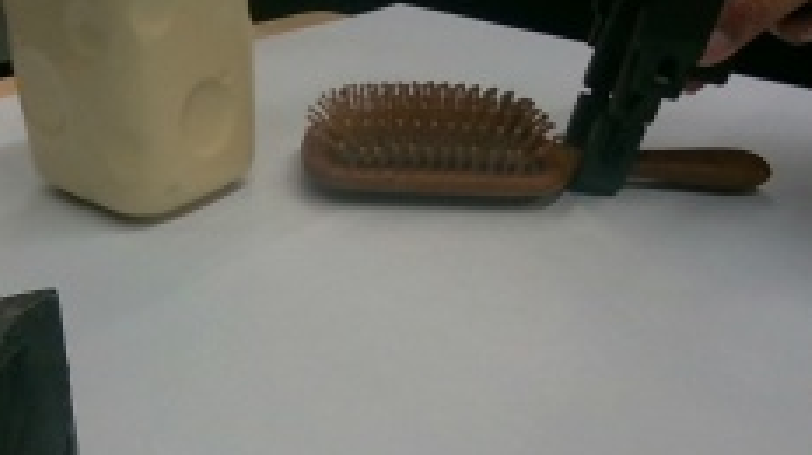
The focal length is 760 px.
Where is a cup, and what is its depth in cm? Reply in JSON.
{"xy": [131, 68], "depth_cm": 29.1}
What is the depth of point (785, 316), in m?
0.30
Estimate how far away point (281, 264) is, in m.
0.31
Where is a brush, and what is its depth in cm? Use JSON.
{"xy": [432, 145], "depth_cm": 36.1}
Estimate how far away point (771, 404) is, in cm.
25.1
